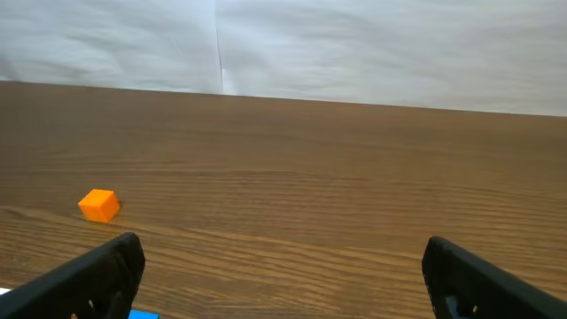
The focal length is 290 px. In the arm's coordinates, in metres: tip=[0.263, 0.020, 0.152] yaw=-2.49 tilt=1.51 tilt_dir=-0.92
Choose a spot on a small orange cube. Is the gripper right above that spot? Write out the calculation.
Small orange cube: at (99, 205)
Spot straight below the gripper: below the image
Offset right in the image ≈ -0.205 m
Offset up in the image ≈ 0.173 m
Image right, in the arm's axes = (cos(yaw), sin(yaw)) = (cos(-2.49), sin(-2.49)) = (-0.795, -0.606)
Image up, in the arm's axes = (-sin(yaw), cos(yaw)) = (0.606, -0.795)
Move = offset right * image right + offset up * image up = -0.205 * (-0.795, -0.606) + 0.173 * (0.606, -0.795) = (0.268, -0.013) m
New position = tip + move = (0.263, 0.020) + (0.268, -0.013) = (0.531, 0.007) m
Distance to move = sqrt(0.268^2 + (-0.013)^2) = 0.268 m
Lined up (within 0.02 m)? 0.268 >= 0.02, so no
